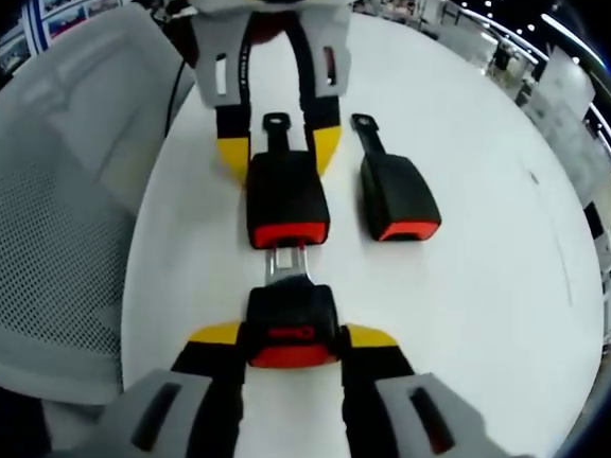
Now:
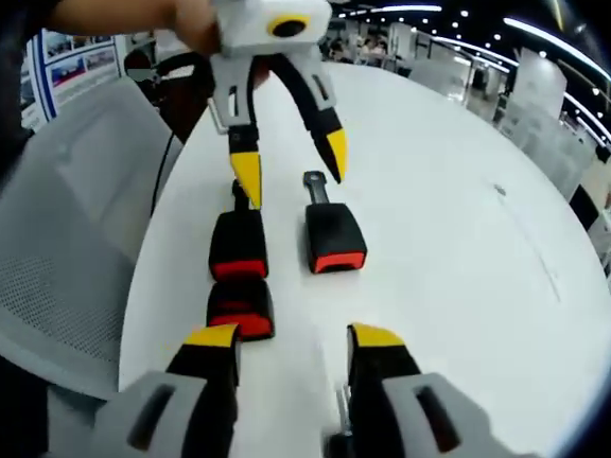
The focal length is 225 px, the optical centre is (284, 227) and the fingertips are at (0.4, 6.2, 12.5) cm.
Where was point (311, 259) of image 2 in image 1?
[376, 223]
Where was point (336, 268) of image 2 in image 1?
[402, 237]
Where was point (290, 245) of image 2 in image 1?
[346, 202]
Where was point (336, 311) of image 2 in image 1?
[399, 290]
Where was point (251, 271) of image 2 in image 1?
[304, 236]
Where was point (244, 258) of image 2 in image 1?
[294, 219]
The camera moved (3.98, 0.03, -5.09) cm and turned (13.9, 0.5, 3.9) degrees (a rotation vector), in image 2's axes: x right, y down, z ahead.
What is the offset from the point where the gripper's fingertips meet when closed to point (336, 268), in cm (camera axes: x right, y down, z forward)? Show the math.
Same point in image 1: (402, 237)
Lens distortion: too large to triangulate
Estimated depth ~ 19.4 cm
Right of the camera ~ 4.7 cm
Down from the camera ~ 3.7 cm
From the fingertips = (right, down, depth) - fingertips = (4.7, 3.7, 19.4) - (0.4, 6.2, 12.5) = (4.3, -2.5, 6.9) cm
Between the fingers? no
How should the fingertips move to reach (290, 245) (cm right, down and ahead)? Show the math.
Same point in image 1: (346, 202)
Lens distortion: small
With the camera's turn undone = (346, 202) rotated by (-13.9, -0.5, -3.9) degrees = (344, 253)
Parallax in x = 344 - 290 = 54 px
Pixels from centre = 344 - 284 = 60 px
Depth = (focal length * move right - pixels from centre * move ahead) / parallax = (225 * 3.98 - 60 * (-5.09)) / 54 = (895.5 - (-305.4)) / 54 = 1200.9 / 54 = 22.2 cm
Right of the camera = (x - centre x) * depth / focal length = (290 - 284) * 22.2 / 225 = 0.6 cm
Down from the camera = (y - centre y) * depth / focal length = (245 - 227) * 22.2 / 225 = 1.8 cm
From the fingertips = (right, down, depth) - fingertips = (0.6, 1.8, 22.2) - (0.4, 6.2, 12.5) = (0.2, -4.4, 9.7) cm
Between the fingers? no
